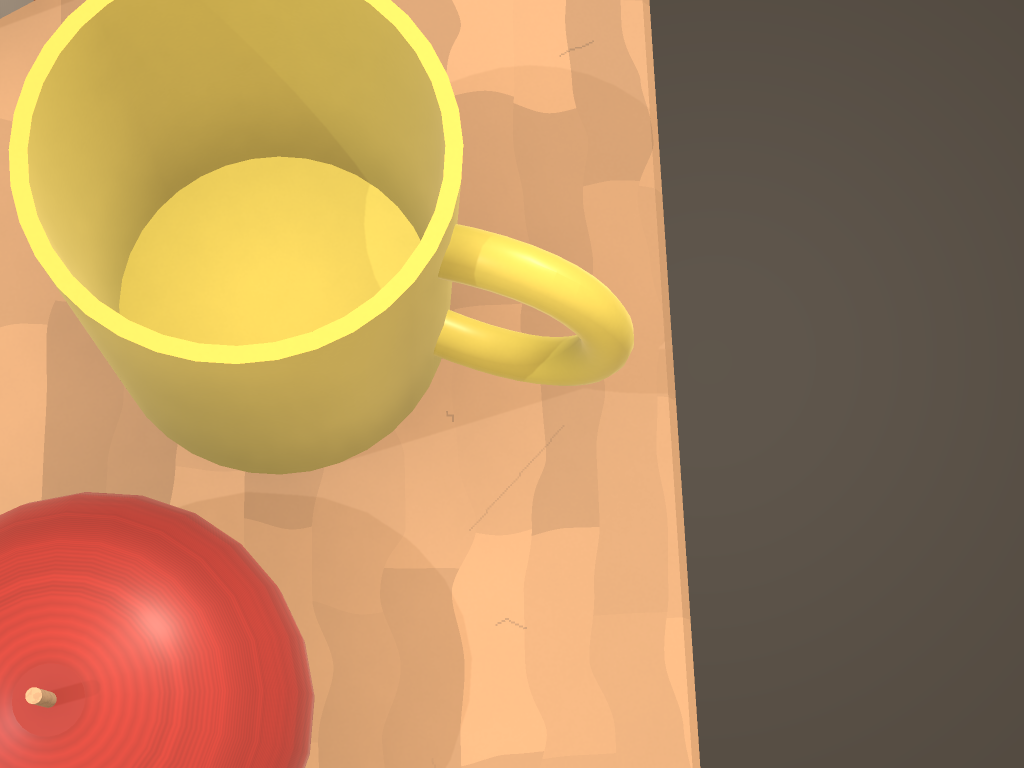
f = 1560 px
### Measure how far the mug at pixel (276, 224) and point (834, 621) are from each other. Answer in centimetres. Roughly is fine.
roughly 76cm

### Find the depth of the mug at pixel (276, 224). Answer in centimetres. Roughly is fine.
roughly 34cm

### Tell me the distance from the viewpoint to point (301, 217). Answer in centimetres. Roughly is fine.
roughly 34cm

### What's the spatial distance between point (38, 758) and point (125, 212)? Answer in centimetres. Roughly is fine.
roughly 12cm

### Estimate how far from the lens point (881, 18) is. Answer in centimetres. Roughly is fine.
roughly 114cm

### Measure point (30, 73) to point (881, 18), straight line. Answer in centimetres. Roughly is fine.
roughly 98cm

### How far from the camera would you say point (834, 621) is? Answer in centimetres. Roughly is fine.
roughly 103cm

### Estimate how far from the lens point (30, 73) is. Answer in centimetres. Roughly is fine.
roughly 26cm

